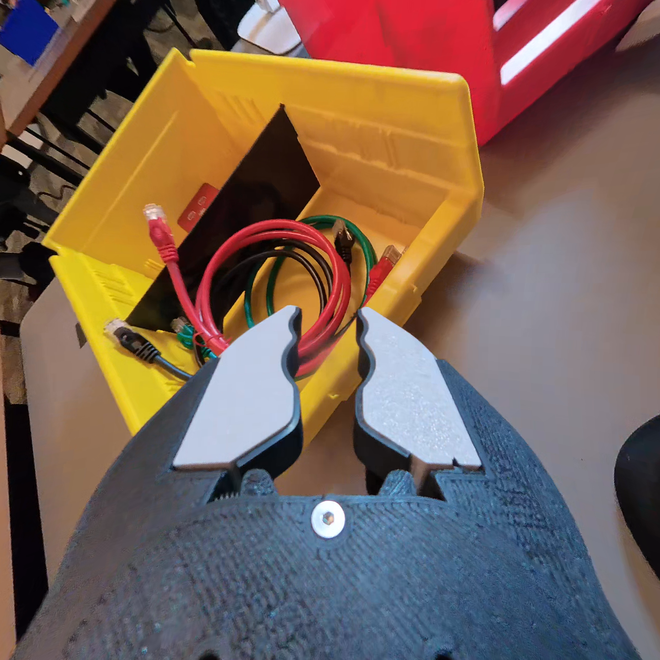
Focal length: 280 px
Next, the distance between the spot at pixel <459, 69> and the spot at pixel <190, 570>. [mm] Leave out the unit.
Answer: 241
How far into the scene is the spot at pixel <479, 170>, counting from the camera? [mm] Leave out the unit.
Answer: 139
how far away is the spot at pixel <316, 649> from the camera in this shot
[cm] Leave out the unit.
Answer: 3.7
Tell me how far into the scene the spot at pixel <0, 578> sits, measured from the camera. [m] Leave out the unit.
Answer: 0.262
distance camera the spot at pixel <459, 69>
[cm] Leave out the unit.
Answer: 16.0
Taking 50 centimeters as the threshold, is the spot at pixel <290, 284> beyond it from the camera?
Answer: No
